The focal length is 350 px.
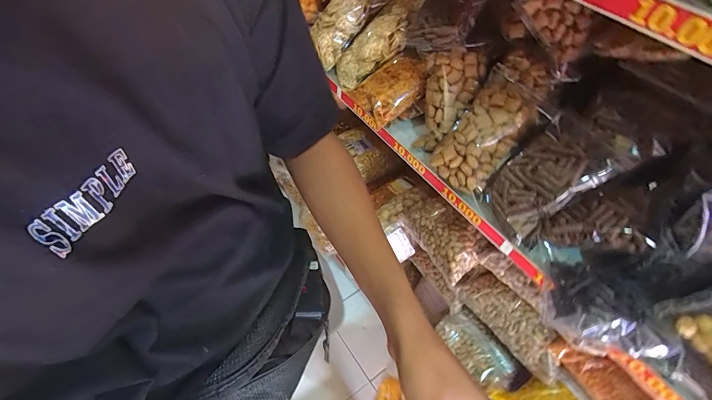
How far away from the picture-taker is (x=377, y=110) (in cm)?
69.0

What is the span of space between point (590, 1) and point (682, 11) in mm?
75

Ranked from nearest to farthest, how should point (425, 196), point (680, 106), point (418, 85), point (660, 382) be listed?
point (660, 382), point (680, 106), point (418, 85), point (425, 196)

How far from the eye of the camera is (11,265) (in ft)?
0.565

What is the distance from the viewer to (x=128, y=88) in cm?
19.4

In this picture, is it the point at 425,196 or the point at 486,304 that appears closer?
the point at 486,304

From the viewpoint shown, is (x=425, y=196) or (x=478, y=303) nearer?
(x=478, y=303)

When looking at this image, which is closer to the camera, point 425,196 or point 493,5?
point 493,5

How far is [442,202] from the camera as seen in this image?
0.793 m

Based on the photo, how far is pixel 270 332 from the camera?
0.356 m

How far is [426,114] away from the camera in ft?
2.191

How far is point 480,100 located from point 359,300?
99.0 cm

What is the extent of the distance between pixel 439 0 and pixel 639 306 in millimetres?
583

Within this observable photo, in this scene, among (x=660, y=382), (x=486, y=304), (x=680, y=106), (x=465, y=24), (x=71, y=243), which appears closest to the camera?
(x=71, y=243)

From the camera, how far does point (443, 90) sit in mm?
634

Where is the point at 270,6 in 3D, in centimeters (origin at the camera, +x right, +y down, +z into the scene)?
(-6.9, -15.6, 28.0)

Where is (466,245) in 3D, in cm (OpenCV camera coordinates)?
(23.1, 9.5, 72.9)

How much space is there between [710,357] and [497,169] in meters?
0.356

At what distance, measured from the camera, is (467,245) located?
73.0 cm

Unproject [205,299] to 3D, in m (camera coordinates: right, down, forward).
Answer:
(-0.133, 0.088, 0.307)

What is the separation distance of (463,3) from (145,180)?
23.68 inches

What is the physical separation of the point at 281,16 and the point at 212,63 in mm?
89

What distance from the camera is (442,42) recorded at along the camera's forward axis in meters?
0.626
